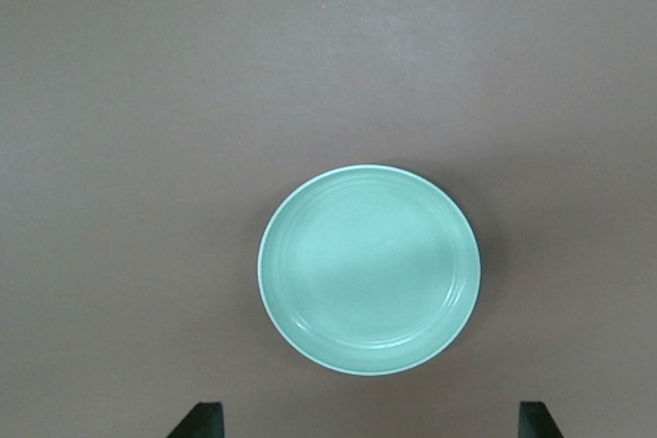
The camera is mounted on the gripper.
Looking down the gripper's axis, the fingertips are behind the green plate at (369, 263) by 0.305 m.
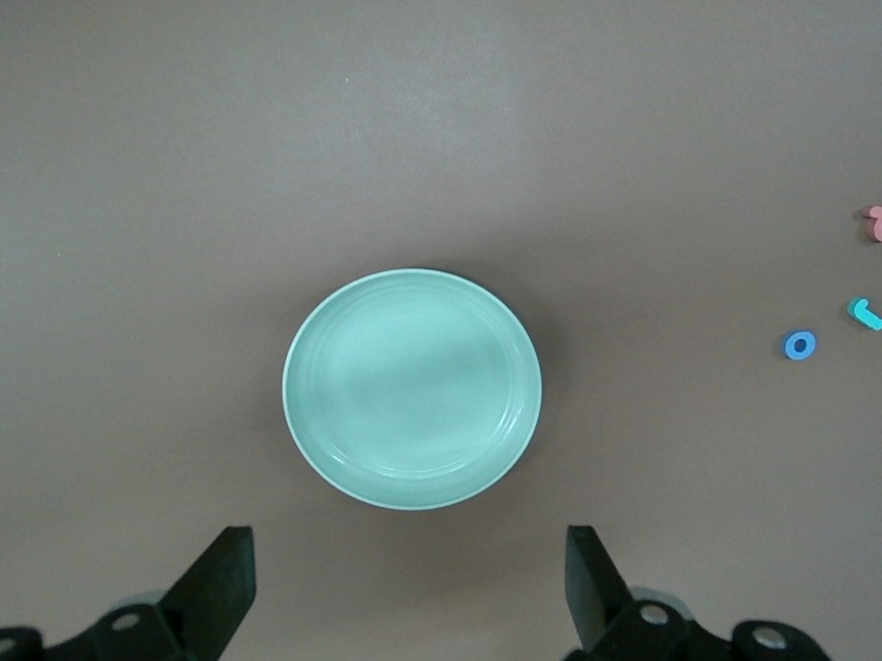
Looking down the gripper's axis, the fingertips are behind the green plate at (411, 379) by 0.266 m.
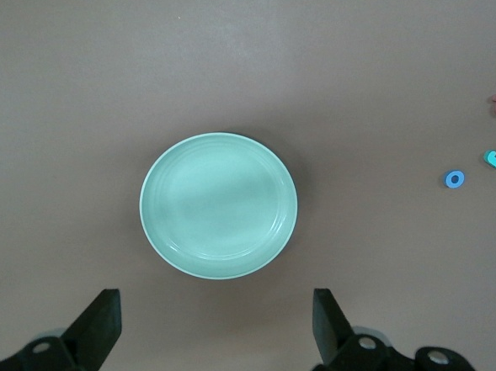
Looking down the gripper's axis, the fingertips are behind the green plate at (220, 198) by 0.267 m.
